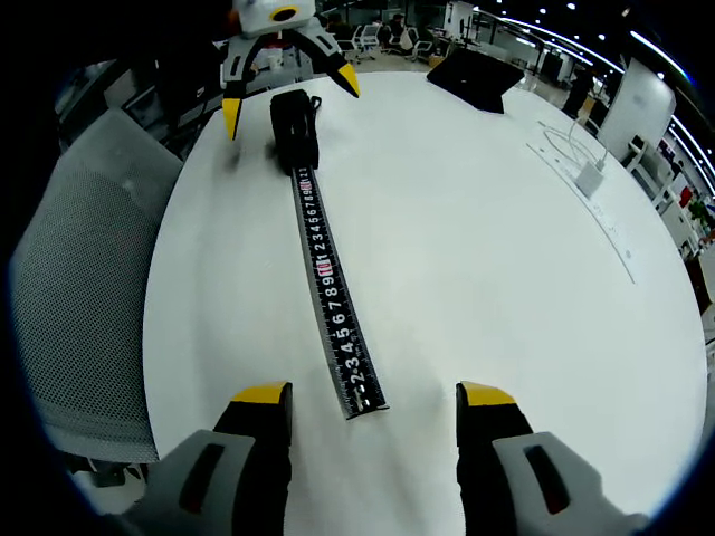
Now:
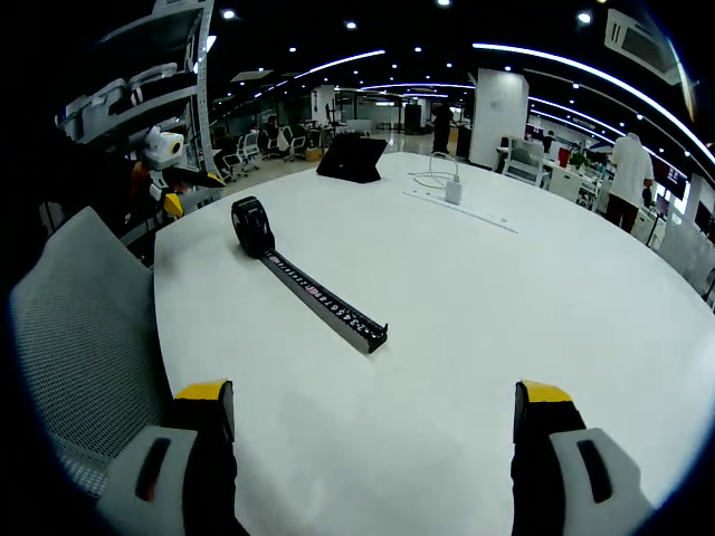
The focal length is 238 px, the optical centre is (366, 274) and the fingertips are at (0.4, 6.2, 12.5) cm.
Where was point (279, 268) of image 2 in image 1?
[302, 202]
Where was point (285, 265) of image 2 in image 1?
[314, 198]
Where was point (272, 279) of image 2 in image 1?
[290, 211]
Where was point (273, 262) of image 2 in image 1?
[299, 190]
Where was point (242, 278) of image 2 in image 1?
[263, 199]
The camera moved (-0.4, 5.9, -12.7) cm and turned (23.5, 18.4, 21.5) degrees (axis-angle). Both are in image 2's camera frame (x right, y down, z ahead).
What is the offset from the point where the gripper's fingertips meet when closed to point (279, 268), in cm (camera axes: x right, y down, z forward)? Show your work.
Match in image 1: (302, 202)
Lens distortion: small
With the camera's turn undone = (302, 202) rotated by (-23.5, -18.4, -21.5) degrees = (205, 346)
Parallax in y = 346 − 268 = 78 px
Pixels from centre = 346 − 274 = 72 px
Depth = (focal length × move down − pixels from centre × move ahead) ÷ parallax = (238 × 5.9 − 72 × (-12.7)) ÷ 78 = (1404.2 − (-914.4)) ÷ 78 = 2318.6 ÷ 78 = 29.7 cm
Right of the camera ≈ -11.4 cm
Down from the camera ≈ -0.7 cm
Offset = (right, down, depth) − fingertips = (-11.4, -0.7, 29.7) − (0.4, 6.2, 12.5) = (-11.8, -6.9, 17.2) cm
Between the fingers? no
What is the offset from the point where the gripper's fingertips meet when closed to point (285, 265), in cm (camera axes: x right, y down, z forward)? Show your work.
Match in image 1: (314, 198)
Lens distortion: small
With the camera's turn undone = (314, 198) rotated by (-23.5, -18.4, -21.5) degrees = (219, 336)
Parallax in y = 336 − 265 = 71 px
Pixels from centre = 336 − 274 = 62 px
Depth = (focal length × move down − pixels from centre × move ahead) ÷ parallax = (238 × 5.9 − 62 × (-12.7)) ÷ 71 = (1404.2 − (-787.4)) ÷ 71 = 2191.6 ÷ 71 = 30.9 cm
Right of the camera ≈ -11.0 cm
Down from the camera ≈ -1.2 cm
Offset = (right, down, depth) − fingertips = (-11.0, -1.2, 30.9) − (0.4, 6.2, 12.5) = (-11.4, -7.4, 18.4) cm
Between the fingers? no
